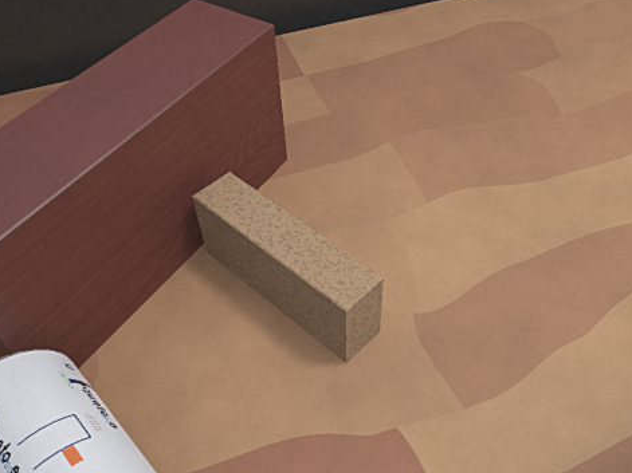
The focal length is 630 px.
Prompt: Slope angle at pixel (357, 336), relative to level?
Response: 90 degrees

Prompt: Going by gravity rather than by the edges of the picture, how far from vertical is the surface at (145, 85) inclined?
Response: 90 degrees

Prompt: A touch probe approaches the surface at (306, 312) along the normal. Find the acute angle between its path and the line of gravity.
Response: 90 degrees

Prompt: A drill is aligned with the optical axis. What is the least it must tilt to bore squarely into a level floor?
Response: 43 degrees

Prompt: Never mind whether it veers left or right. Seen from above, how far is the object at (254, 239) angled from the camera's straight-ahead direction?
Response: 43 degrees

